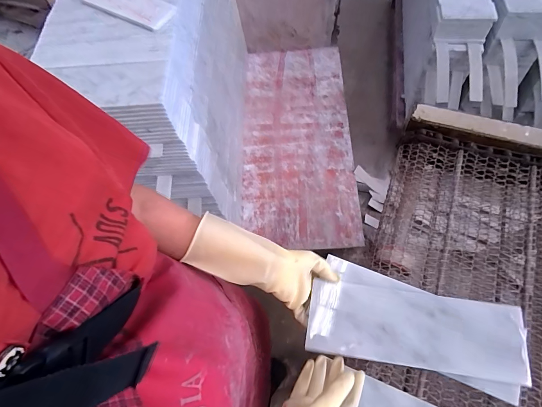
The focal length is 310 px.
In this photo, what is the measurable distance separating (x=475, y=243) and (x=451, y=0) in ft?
3.506

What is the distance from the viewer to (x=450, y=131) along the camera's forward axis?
0.615 metres

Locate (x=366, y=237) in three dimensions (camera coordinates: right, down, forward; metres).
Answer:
(0.438, 0.153, 1.357)

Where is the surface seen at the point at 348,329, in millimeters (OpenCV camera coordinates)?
(121, 194, 464)

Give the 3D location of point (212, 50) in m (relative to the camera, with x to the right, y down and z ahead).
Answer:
(-0.178, -0.481, 0.981)

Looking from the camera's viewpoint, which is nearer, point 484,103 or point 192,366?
point 192,366

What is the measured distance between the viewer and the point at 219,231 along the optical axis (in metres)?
0.431

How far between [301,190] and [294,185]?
42 millimetres

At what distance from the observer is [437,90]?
1.169 metres

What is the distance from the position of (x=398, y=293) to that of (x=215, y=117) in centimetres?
73.0

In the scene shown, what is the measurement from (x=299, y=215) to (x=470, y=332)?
2.716 feet

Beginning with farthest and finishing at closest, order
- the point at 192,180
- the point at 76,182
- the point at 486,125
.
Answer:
the point at 192,180 → the point at 486,125 → the point at 76,182

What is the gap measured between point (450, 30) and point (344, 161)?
23.23 inches

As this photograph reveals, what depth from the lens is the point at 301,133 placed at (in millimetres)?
1350

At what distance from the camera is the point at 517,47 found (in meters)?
1.006

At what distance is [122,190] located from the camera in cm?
28.0

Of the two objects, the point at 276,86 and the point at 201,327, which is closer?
the point at 201,327

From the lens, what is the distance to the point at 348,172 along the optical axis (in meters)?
1.279

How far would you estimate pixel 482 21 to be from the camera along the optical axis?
0.949 metres

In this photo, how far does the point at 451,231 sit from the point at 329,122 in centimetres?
96.8

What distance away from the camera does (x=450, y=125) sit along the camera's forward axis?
2.012ft

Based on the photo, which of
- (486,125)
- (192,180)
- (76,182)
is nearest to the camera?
(76,182)
